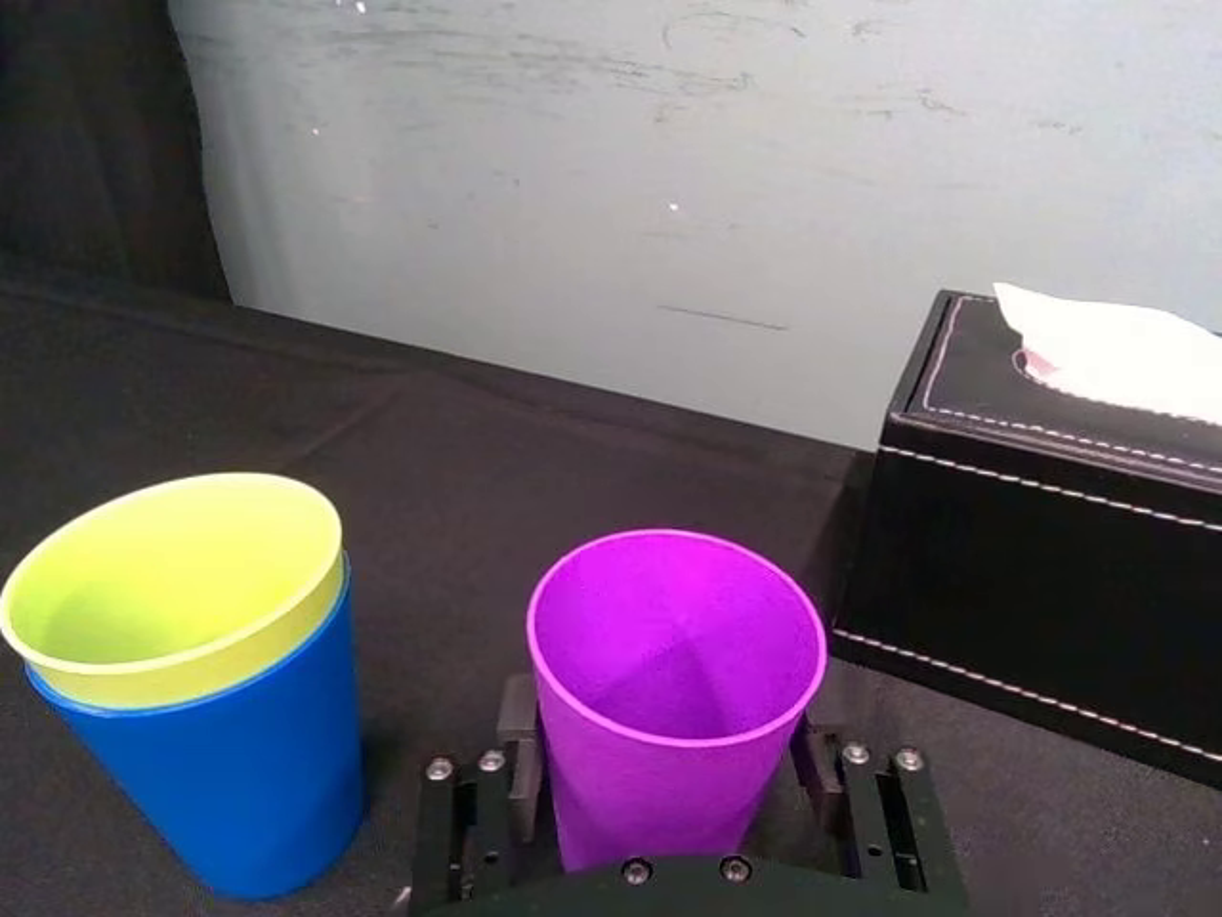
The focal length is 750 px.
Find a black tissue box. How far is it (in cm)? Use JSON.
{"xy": [1037, 568], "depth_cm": 21.2}
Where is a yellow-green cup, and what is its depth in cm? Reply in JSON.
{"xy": [176, 591], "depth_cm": 18.5}
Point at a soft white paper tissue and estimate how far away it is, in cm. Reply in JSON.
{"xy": [1138, 358], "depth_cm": 22.7}
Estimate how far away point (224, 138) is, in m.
0.821
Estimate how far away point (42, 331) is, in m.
0.491
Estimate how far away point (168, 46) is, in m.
0.675
